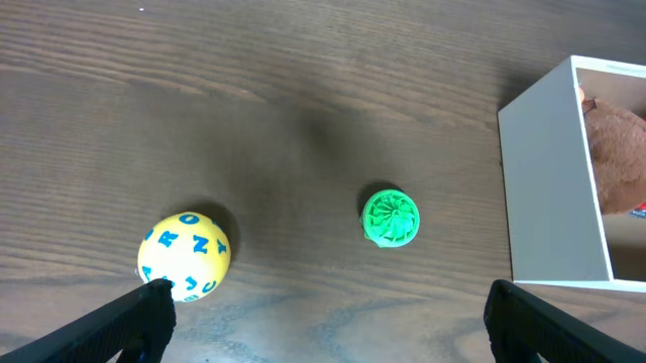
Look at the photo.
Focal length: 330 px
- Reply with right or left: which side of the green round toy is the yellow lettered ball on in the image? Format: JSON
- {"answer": "left"}
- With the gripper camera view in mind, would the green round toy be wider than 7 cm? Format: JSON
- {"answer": false}
